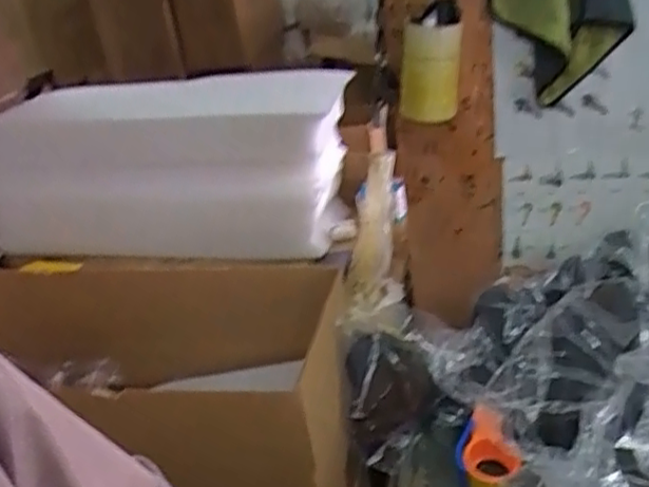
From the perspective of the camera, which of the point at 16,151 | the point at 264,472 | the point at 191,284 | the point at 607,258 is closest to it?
the point at 264,472

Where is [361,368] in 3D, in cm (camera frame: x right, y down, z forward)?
(5.8, 19.6, 109.9)

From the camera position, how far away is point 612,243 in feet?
3.400

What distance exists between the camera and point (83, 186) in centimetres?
149.3

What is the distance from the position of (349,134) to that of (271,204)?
343 mm

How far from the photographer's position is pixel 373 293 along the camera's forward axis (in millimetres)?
1308

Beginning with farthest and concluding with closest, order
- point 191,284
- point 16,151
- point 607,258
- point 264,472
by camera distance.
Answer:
point 16,151 > point 191,284 > point 607,258 > point 264,472

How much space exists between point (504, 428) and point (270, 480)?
32.5 cm

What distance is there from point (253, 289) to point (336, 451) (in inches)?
12.44

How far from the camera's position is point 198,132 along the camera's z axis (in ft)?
4.722

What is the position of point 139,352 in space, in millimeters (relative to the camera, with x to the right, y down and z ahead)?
(-374, 220, 1435)

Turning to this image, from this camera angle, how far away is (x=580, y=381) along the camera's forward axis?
84.3 cm

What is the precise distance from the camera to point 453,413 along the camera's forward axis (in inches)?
42.57

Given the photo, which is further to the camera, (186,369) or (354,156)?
(354,156)

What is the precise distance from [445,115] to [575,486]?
54.3cm

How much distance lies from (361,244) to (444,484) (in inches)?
21.96

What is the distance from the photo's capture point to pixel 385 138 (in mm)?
1563

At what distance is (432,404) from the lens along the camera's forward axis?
43.26 inches

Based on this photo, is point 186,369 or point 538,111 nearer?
point 538,111

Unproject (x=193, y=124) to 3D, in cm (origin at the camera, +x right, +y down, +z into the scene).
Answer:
(-26.9, -24.5, 145.1)

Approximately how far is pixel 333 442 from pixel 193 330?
1.233ft

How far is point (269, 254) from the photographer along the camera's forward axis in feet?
4.583

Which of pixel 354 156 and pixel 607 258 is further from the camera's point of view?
pixel 354 156
